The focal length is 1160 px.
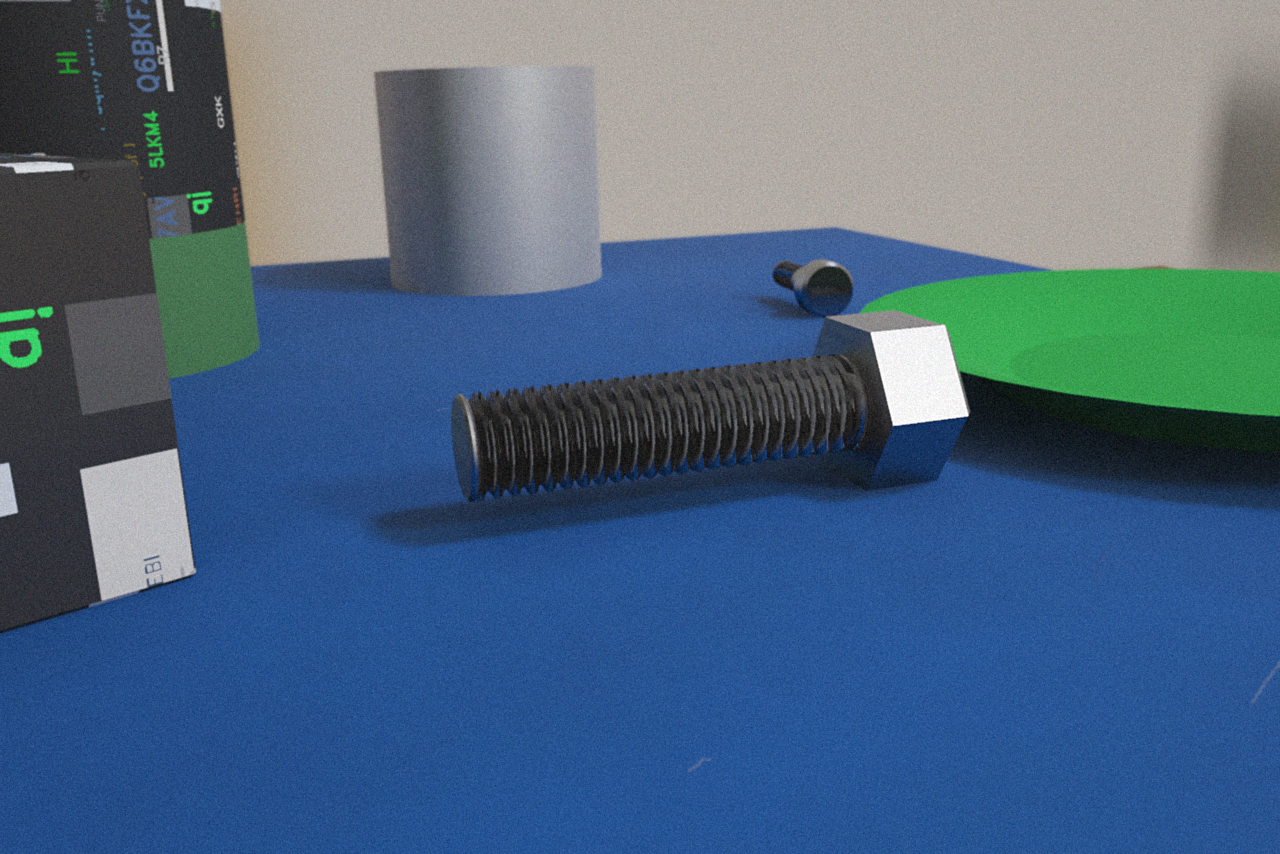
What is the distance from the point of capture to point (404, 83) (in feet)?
1.464

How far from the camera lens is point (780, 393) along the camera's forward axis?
21.4cm

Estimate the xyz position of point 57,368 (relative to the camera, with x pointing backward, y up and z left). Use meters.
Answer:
(-0.171, 0.009, 0.086)

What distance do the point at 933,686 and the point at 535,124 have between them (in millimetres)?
342

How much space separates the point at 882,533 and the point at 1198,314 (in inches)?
7.69

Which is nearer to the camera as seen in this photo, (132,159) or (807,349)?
(132,159)

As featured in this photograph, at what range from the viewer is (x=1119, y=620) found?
0.168 m

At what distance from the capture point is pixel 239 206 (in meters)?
0.355

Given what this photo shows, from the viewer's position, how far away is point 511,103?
0.442m

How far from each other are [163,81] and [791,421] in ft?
0.690

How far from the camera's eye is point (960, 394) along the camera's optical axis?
0.218 metres

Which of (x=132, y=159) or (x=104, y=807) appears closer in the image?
(x=104, y=807)

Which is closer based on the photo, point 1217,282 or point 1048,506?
point 1048,506

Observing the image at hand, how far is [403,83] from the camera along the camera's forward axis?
0.446 metres

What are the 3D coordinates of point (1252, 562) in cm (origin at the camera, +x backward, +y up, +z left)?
(-18.7, -2.2, -9.9)

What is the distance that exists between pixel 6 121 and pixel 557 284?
214 mm

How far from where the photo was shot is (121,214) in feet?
0.567

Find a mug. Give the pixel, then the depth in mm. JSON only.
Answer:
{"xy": [490, 178], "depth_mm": 447}
